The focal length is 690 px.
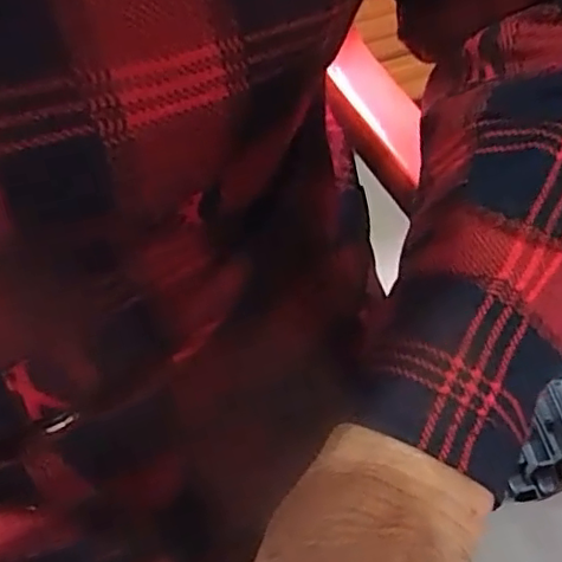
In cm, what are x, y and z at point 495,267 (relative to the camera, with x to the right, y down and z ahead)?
(6.5, -0.3, 20.3)

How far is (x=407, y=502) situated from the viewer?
175 millimetres

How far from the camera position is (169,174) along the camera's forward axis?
194 millimetres

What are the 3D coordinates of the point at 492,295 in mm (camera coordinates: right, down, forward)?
(63, 5, 199)

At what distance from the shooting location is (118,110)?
17.2cm

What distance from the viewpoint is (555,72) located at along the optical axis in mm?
237

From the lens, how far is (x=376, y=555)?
162mm

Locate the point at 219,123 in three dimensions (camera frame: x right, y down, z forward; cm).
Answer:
(-1.5, -4.0, 19.5)

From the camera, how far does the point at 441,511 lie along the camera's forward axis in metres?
0.18

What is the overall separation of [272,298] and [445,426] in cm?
12.1

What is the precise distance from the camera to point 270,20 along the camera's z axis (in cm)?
18.6

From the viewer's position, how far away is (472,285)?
201 millimetres

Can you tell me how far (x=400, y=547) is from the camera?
165 mm

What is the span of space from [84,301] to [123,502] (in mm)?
77
